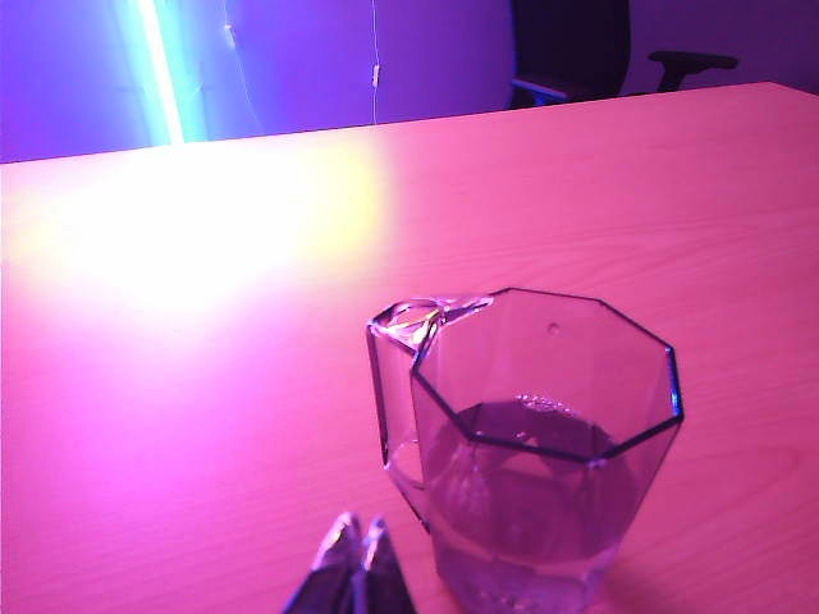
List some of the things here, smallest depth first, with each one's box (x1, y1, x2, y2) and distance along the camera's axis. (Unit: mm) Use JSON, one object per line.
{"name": "clear glass mug", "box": [367, 288, 683, 614], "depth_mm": 229}
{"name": "black office chair", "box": [512, 0, 738, 107], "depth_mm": 1563}
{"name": "neon tube light", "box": [137, 0, 184, 145], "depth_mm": 1573}

